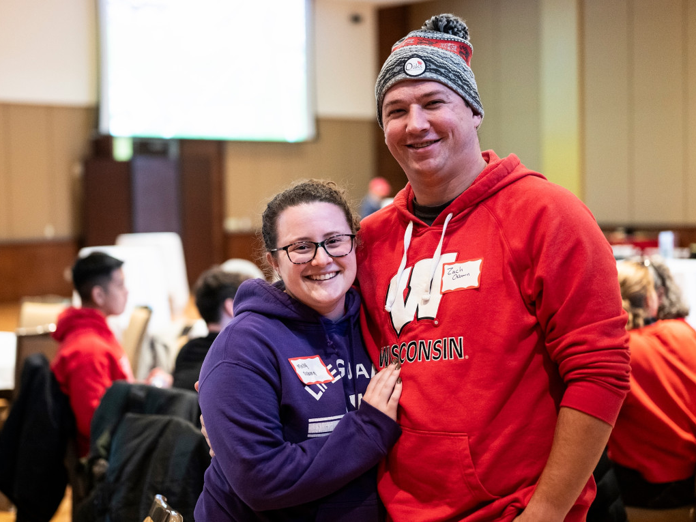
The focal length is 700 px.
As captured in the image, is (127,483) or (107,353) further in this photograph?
(107,353)

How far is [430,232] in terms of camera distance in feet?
4.41

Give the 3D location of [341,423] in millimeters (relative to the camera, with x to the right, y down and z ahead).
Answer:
(-12, 302, 1295)

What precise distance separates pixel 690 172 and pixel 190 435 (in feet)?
27.7

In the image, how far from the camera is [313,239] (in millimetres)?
1385

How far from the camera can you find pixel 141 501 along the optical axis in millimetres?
2039

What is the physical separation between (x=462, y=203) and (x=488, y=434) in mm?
416

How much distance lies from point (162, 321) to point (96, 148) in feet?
18.6

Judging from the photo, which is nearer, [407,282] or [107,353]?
[407,282]

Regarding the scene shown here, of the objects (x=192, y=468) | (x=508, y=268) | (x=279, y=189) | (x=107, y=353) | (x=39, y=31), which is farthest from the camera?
(x=39, y=31)

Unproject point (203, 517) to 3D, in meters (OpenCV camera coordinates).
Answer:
(-0.29, 0.51, 1.38)

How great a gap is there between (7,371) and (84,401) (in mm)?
1375

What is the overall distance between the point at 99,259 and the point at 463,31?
7.98 feet

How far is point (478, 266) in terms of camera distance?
1227mm

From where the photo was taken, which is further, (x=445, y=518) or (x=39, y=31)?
(x=39, y=31)

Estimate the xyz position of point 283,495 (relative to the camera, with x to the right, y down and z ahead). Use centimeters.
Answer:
(-11, 42, 124)

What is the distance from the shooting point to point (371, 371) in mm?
1419

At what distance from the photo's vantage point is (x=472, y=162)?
134 centimetres

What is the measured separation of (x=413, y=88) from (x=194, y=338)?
1759 mm

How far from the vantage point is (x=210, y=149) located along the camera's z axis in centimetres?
1080

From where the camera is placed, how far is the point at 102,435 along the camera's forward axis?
2.25 metres

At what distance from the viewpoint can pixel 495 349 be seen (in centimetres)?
118

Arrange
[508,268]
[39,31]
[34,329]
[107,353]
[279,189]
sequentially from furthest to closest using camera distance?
[39,31] → [34,329] → [107,353] → [279,189] → [508,268]
